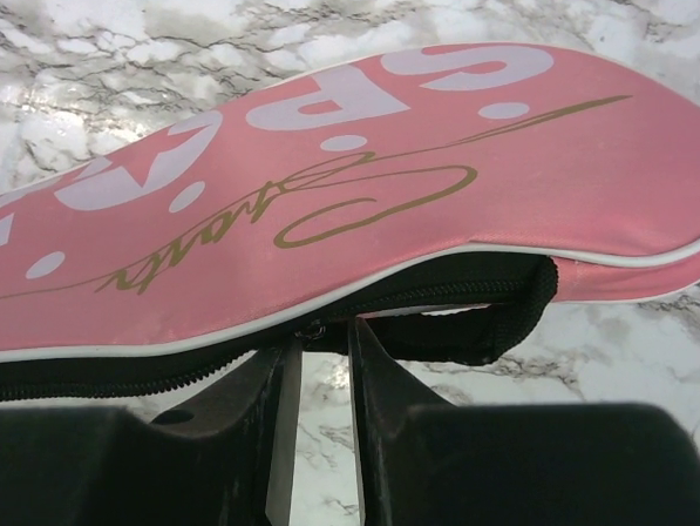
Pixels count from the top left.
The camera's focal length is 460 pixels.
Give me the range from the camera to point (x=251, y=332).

Roughly 133 mm from the viewpoint.

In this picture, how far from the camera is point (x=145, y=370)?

Estimated at 135 mm.

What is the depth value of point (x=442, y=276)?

The camera is 141 mm from point (x=442, y=276).

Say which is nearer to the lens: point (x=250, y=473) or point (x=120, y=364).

Point (x=250, y=473) sits closer.

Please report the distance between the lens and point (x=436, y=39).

I'd estimate 323 mm.

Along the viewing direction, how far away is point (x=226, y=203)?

Close to 188 mm.

